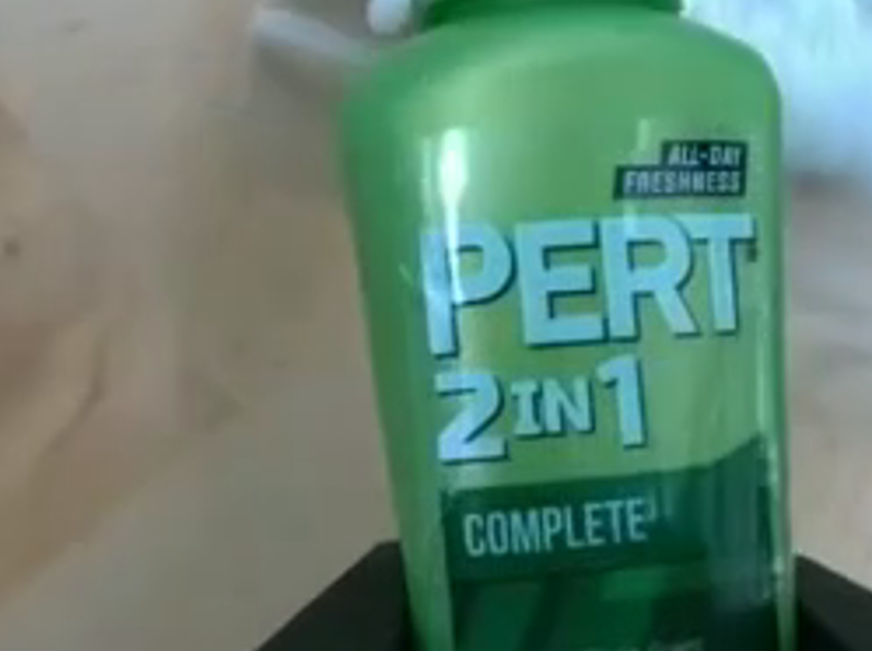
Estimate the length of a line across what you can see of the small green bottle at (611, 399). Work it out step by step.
Real size ≈ 3.1 cm
Edge pixels: (378, 411), (784, 391)
Apparent size = sqrt((784 - 378)^2 + (411 - 391)^2) = 406 px
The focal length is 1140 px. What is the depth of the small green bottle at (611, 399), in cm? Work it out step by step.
Distance = focal length * real size / apparent size = 1140 * 3.1 / 406 = 8.7 cm
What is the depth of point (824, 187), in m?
0.143
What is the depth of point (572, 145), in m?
0.080
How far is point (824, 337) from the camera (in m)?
0.156
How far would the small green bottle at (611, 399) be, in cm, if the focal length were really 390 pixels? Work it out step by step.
Distance = focal length * real size / apparent size = 390 * 3.1 / 406 = 3.0 cm
